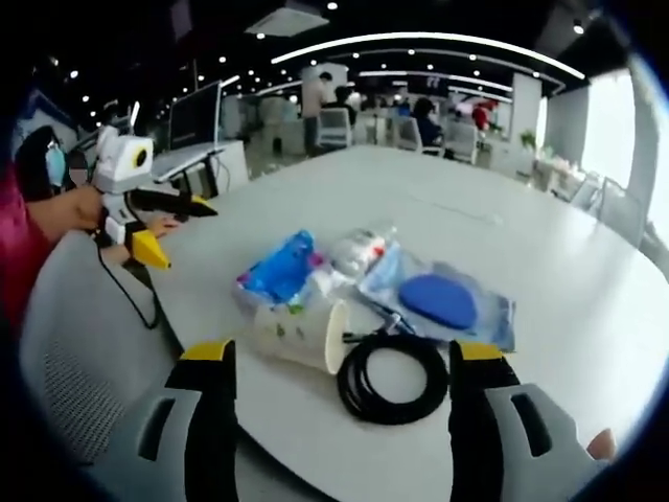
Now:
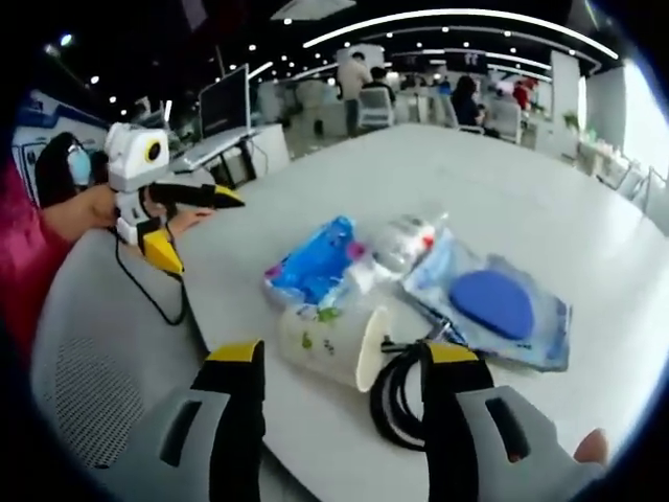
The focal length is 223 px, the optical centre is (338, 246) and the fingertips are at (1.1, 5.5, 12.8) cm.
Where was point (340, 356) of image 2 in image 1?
[311, 341]
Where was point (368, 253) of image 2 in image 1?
[327, 262]
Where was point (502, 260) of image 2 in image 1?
[446, 266]
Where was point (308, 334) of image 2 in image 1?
[281, 324]
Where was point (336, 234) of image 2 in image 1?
[298, 246]
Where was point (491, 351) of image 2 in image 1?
[439, 339]
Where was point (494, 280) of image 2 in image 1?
[440, 283]
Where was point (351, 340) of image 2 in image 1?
[319, 326]
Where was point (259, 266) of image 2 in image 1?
[229, 273]
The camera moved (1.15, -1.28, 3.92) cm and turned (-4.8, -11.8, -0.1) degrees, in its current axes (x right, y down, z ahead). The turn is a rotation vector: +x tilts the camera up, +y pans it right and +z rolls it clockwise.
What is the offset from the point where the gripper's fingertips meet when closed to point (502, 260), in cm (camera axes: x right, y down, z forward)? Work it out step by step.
In image 1: (446, 266)
Lens distortion: too large to triangulate
Depth by eye ≈ 22.7 cm
Right of the camera ≈ 20.8 cm
Down from the camera ≈ 1.8 cm
Offset = (right, down, depth) - fingertips = (20.8, 1.8, 22.7) - (1.1, 5.5, 12.8) = (19.7, -3.7, 9.9) cm
Between the fingers? no
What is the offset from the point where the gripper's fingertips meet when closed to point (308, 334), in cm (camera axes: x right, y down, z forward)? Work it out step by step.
In image 1: (281, 324)
Lens distortion: small
With the camera's turn undone = (281, 324) rotated by (4.8, 11.8, 0.1) degrees = (329, 302)
Disparity in y = 302 - 334 = -32 px
Pixels from centre = 302 - 246 = 56 px
Depth = (focal length · move down - pixels from centre · move ahead) / disparity = (223 · (-1.28) - 56 · 3.92) / (-32) = (-285.44 - 219.52) / (-32) = -504.96 / (-32) = 15.8 cm
Right of the camera ≈ -2.3 cm
Down from the camera ≈ 6.6 cm
Offset = (right, down, depth) - fingertips = (-2.3, 6.6, 15.8) - (1.1, 5.5, 12.8) = (-3.4, 1.1, 3.0) cm
Between the fingers? no
